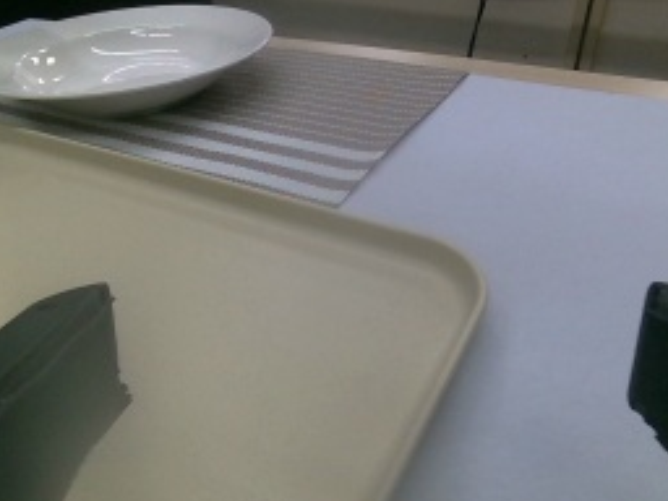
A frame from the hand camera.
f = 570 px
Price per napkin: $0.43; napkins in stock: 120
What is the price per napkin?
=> The price per napkin is $0.43.
Is the tray at column 160, row 280 nearer than 0.4 metres to the camera or not?
=> yes
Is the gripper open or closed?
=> It is open.
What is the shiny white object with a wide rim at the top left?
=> It is a white dish, like a shallow bowl or plate.
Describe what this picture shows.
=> A gripper's two dark fingers are seen over a beige tray on a pale surface, with a white dish resting on a striped placemat behind it.
If I'm looking through this camera, how far away is pixel column 591, row 337 in meters?
=> The depth is 0.198 metres.
